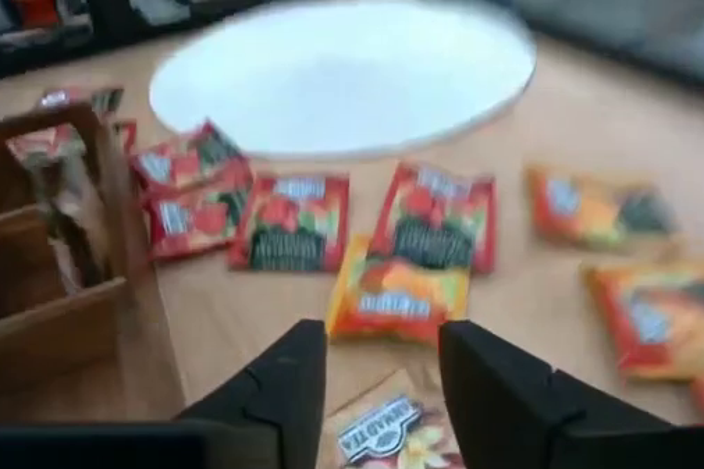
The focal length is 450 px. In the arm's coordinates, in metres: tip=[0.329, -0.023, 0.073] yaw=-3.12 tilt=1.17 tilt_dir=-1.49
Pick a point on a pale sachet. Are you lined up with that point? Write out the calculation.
Pale sachet: pixel (387, 439)
Going straight down, the gripper lands at: (398, 461)
Gap right in the picture ≈ -0.004 m
Gap up in the picture ≈ 0.009 m
Picture right, in the arm's axes = (cos(yaw), sin(yaw)) = (cos(-3.12), sin(-3.12)) = (-1.000, -0.022)
Picture up, in the arm's axes = (-sin(yaw), cos(yaw)) = (0.022, -1.000)
Move = gap right * picture right + gap up * picture up = -0.004 * (-1.000, -0.022) + 0.009 * (0.022, -1.000) = (0.004, -0.009) m
Target = tip + move = (0.329, -0.023) + (0.004, -0.009) = (0.333, -0.032) m
Length of the move = sqrt(0.004^2 + (-0.009)^2) = 0.010 m
Lined up (within 0.02 m)? 0.010 < 0.02, so yes
